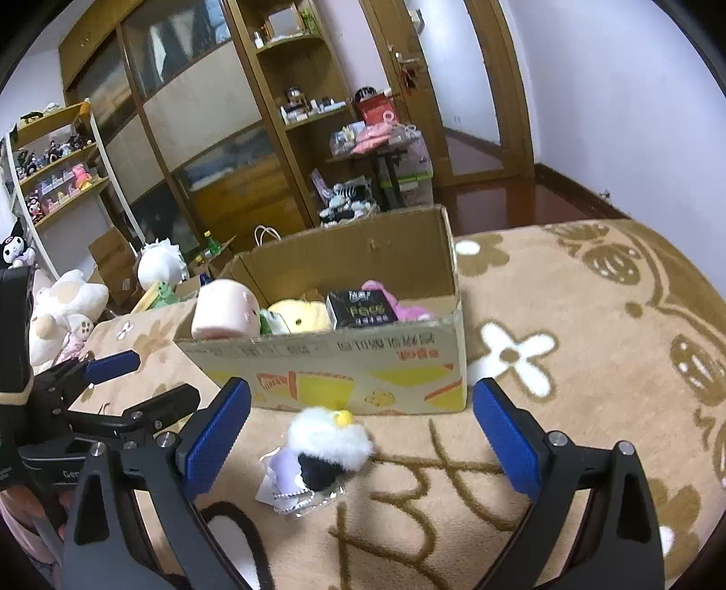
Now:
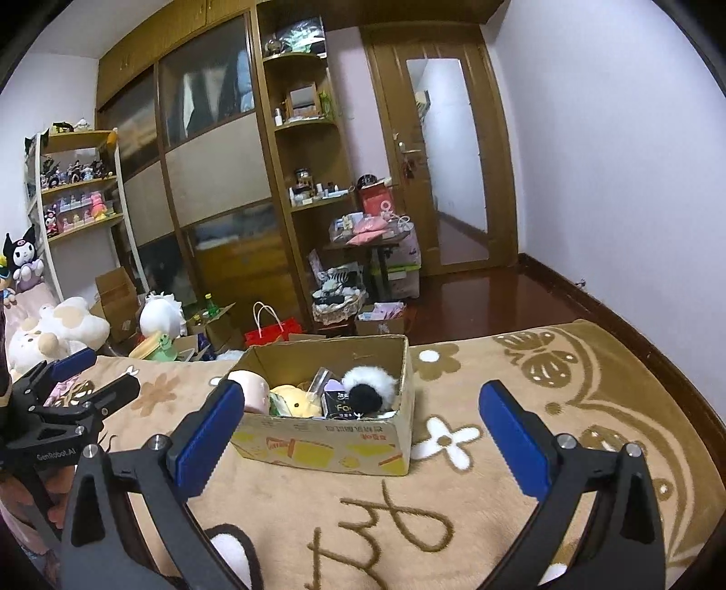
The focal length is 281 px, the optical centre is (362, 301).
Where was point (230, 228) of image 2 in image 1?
[222, 162]
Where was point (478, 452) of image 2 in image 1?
[559, 369]
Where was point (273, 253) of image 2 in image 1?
[271, 177]
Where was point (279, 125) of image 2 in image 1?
[261, 47]
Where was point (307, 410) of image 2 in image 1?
[313, 326]
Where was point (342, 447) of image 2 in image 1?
[367, 376]
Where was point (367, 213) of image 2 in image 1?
[369, 124]
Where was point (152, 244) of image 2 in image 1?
[144, 198]
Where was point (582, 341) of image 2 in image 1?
[638, 237]
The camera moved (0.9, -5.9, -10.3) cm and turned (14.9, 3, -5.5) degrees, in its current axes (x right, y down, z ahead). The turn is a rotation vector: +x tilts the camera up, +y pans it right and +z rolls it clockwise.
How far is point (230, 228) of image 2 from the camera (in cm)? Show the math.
Same point in image 1: (222, 162)
Lens distortion: too large to triangulate
Depth ≈ 145.5 cm
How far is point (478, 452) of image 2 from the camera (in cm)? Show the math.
Same point in image 1: (559, 369)
Lens distortion: too large to triangulate
Depth ≈ 27.4 cm
